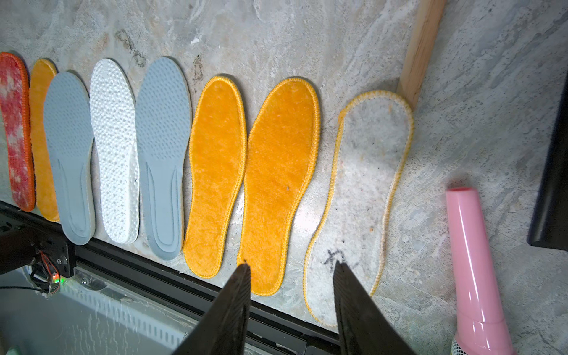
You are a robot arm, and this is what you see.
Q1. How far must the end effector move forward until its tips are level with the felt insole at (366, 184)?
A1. Around 11.4 centimetres.

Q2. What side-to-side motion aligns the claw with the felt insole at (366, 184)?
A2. Right: 7.6 centimetres.

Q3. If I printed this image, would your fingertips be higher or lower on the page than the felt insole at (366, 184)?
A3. Lower.

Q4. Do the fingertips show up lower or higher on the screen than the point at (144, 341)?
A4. Higher.

